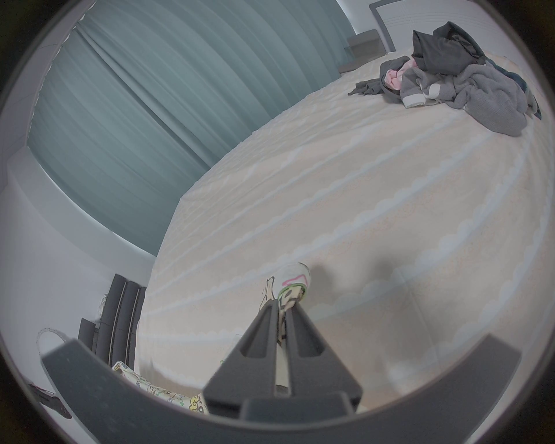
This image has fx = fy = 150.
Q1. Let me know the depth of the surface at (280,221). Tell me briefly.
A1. 0.242 meters.

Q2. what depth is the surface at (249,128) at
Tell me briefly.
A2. Somewhere near 1.051 meters.

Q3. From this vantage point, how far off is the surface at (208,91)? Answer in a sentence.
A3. That's 0.798 meters.

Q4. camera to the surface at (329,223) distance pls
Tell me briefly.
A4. About 0.187 meters from the camera.

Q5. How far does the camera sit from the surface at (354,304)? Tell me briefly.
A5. 0.120 meters or so.

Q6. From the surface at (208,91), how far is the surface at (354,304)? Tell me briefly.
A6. roughly 1.340 meters

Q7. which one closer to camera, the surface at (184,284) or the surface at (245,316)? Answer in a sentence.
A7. The closer one is the surface at (245,316).

